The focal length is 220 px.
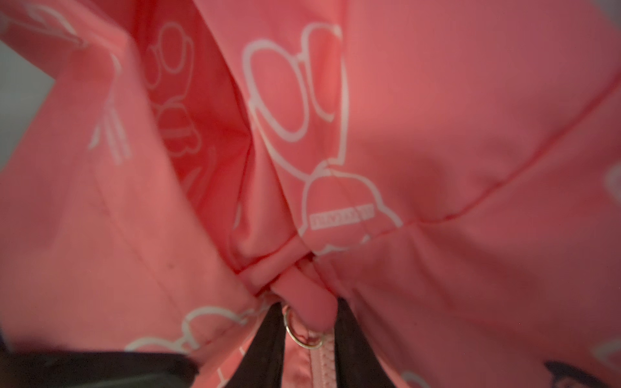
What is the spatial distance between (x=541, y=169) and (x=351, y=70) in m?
0.064

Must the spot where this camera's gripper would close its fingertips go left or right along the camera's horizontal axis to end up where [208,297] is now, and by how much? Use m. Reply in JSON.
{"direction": "left", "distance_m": 0.034}

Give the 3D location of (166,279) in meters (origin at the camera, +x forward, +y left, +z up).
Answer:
(0.067, 0.043, -0.025)

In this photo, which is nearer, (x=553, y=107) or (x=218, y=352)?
(x=553, y=107)

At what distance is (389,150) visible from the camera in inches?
3.00

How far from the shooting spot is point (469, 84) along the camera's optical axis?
6.4 cm

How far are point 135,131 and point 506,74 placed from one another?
0.349 ft

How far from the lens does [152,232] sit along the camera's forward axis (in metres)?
0.064

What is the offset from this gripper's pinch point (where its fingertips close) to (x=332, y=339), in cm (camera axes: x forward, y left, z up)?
(0.1, -1.1, -1.0)

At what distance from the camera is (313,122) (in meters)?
0.076

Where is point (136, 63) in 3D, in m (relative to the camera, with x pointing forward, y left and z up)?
(0.060, 0.047, 0.033)

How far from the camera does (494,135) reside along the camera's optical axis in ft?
0.216

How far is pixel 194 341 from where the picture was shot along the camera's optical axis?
74mm

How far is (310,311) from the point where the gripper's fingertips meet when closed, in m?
0.008

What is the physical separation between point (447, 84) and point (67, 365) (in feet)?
0.439

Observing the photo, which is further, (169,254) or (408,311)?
(408,311)

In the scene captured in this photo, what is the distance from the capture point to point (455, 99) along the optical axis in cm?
6.5

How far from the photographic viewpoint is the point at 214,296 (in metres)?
0.074

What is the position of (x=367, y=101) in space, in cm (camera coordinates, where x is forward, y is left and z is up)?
(7.0, -1.9, 2.7)

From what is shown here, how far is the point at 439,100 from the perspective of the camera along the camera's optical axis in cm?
6.6

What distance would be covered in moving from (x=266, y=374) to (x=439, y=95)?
0.091m

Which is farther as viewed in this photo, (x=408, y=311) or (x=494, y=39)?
(x=408, y=311)

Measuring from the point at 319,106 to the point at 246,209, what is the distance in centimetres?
4.3

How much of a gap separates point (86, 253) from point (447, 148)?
111 mm
